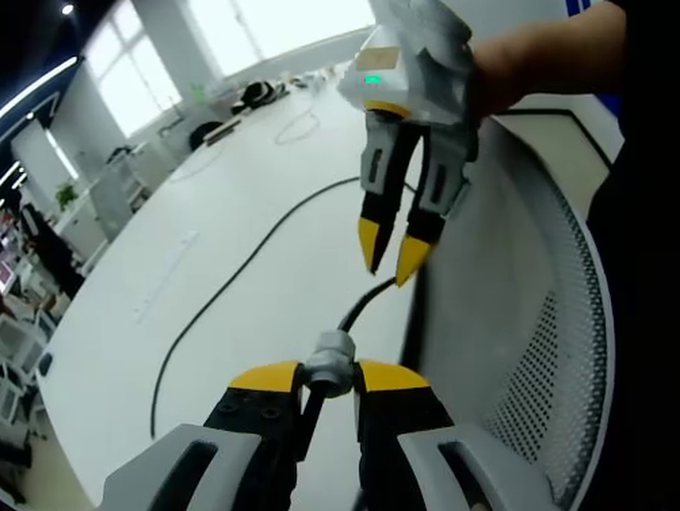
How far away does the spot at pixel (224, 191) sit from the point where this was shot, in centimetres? approx. 80.4 centimetres
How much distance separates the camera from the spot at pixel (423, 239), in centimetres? approx. 19.9 centimetres
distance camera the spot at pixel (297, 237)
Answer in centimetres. approx. 54.9 centimetres
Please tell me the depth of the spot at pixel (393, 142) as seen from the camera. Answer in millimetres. approx. 190 millimetres
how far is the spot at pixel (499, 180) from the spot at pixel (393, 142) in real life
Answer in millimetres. approx. 111 millimetres
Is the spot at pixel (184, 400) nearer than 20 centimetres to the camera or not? nope
